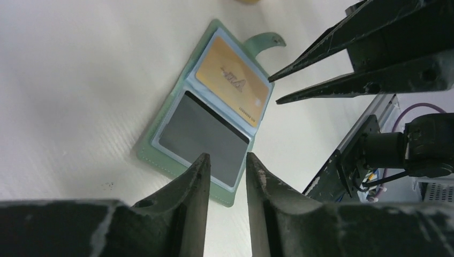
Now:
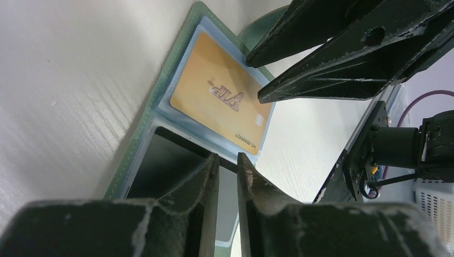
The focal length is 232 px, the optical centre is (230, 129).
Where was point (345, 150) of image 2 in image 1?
[337, 150]
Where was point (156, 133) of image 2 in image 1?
[185, 94]
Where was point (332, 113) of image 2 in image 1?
[323, 115]
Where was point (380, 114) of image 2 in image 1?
[371, 125]
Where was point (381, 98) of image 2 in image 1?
[373, 112]
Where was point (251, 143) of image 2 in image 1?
[251, 117]
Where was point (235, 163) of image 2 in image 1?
[239, 130]
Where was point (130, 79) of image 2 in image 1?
[171, 59]
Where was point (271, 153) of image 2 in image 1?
[268, 133]
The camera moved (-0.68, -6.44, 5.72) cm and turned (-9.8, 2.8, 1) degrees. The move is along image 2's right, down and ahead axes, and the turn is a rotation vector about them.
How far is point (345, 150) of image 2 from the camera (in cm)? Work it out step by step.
Match in image 1: (337, 150)
Lens distortion: small
Without the rotation = (337, 150) rotated by (9.8, -2.8, -1) degrees = (324, 108)
Shift in y = 108 - 150 = -42 px
Pixels from centre = 108 - 129 = -21 px
Depth = (focal length · move down - pixels from centre · move ahead) / shift = (232 · (-6.44) - (-21) · 5.72) / (-42) = (-1494.08 - (-120.12)) / (-42) = -1373.96 / (-42) = 32.7 cm
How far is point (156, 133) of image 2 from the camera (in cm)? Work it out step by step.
Match in image 1: (185, 94)
Lens distortion: small
Without the rotation = (185, 94) rotated by (9.8, -2.8, -1) degrees = (170, 52)
Shift in y = 52 - 133 = -81 px
Pixels from centre = 52 - 129 = -77 px
Depth = (focal length · move down - pixels from centre · move ahead) / shift = (232 · (-6.44) - (-77) · 5.72) / (-81) = (-1494.08 - (-440.44)) / (-81) = -1053.64 / (-81) = 13.0 cm
